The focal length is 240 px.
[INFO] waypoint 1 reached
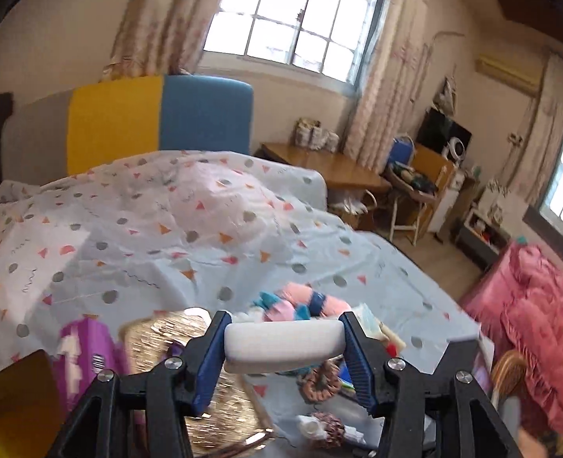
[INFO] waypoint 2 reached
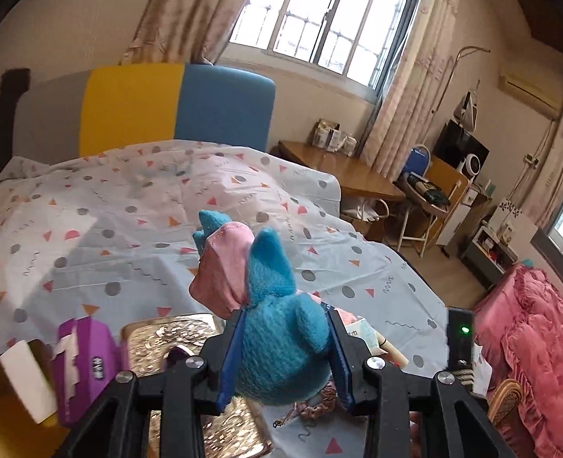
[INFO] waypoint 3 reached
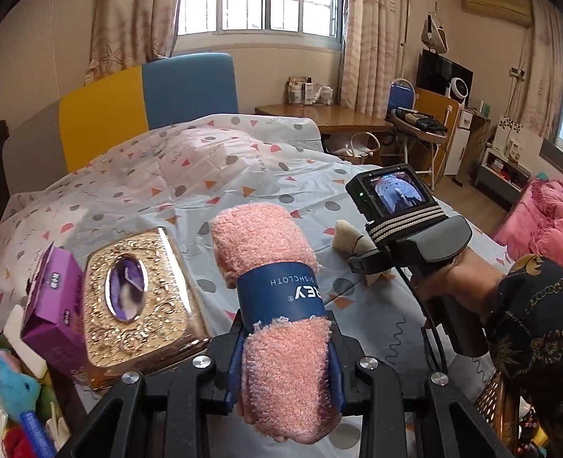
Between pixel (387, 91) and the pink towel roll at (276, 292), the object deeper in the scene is pixel (387, 91).
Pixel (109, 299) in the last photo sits 16.9 centimetres from the camera.
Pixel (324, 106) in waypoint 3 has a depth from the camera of 126.6 centimetres.
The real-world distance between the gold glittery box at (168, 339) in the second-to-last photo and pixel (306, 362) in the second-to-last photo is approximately 18.1 centimetres.
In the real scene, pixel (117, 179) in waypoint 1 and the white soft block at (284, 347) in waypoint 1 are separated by 82.1 centimetres, point to point.
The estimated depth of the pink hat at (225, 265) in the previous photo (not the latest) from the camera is 13.1 centimetres.
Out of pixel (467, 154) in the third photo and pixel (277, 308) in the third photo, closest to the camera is pixel (277, 308) in the third photo.
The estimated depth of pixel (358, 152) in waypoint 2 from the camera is 147.9 centimetres.
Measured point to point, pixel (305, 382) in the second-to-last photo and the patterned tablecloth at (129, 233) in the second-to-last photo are 51.2 centimetres apart.
